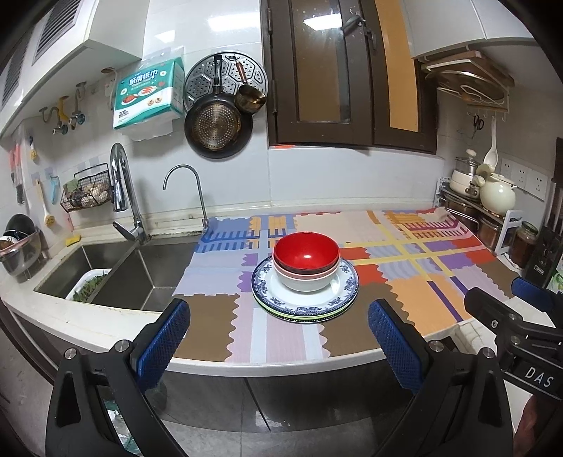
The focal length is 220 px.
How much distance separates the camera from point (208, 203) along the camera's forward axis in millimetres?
754

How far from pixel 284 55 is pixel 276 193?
0.523 meters

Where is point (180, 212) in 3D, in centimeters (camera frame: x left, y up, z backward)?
(37.5, 10.2, -75.8)

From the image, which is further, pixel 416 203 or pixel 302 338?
pixel 416 203

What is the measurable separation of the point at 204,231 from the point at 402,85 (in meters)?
0.967

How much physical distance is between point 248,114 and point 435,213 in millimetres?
825

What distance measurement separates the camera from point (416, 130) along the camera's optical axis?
28.00 inches

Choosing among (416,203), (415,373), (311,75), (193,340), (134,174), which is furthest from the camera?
(416,203)

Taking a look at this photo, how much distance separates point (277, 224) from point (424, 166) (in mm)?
658

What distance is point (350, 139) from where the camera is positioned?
0.648 meters

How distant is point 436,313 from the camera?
327 millimetres

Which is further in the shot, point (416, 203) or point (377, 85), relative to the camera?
point (416, 203)

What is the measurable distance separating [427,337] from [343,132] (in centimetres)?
64.4

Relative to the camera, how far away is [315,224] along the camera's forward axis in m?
0.706

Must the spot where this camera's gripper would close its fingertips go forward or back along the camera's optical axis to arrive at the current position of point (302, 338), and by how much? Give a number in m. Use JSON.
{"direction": "forward", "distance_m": 0.198}

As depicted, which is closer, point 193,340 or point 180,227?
point 193,340

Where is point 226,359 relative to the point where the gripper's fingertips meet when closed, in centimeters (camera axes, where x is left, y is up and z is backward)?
(8.2, -15.4, -16.2)

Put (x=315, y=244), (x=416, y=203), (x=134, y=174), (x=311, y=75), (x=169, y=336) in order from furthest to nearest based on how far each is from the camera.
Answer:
(x=416, y=203), (x=134, y=174), (x=311, y=75), (x=315, y=244), (x=169, y=336)

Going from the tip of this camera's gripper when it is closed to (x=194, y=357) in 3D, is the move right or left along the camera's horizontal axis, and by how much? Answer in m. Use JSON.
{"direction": "left", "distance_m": 0.135}

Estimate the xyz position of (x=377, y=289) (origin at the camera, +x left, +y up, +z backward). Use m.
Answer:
(-0.209, -0.107, -0.416)

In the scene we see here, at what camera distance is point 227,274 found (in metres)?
0.495

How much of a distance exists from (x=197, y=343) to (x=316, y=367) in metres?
0.200

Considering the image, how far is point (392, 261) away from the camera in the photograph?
50.2 cm

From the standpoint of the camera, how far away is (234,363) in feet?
0.944

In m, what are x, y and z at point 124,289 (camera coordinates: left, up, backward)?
(0.513, -0.167, -0.570)

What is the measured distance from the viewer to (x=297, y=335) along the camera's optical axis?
1.093 feet

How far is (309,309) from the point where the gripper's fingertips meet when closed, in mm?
247
